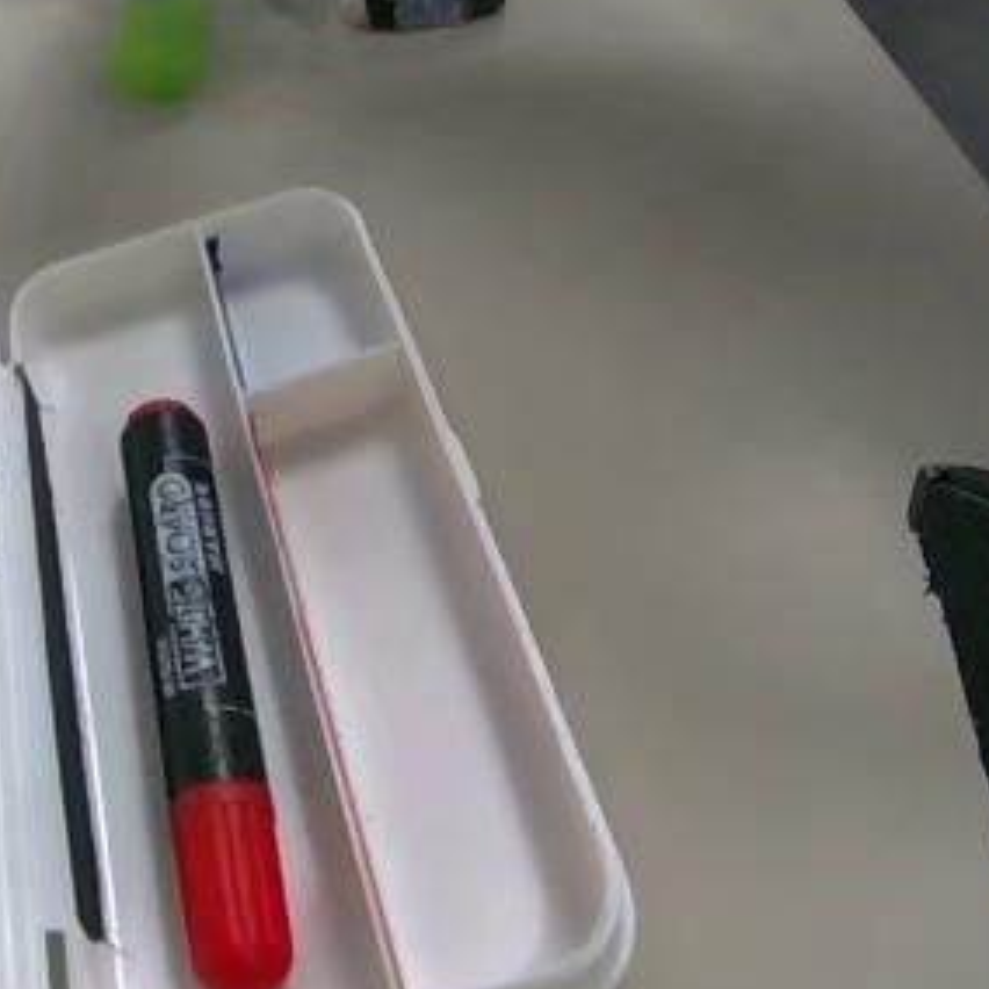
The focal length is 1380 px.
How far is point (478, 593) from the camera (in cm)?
24.8
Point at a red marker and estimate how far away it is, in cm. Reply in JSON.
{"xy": [200, 684], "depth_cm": 23.2}
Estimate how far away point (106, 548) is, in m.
0.266
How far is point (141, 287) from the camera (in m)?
0.319
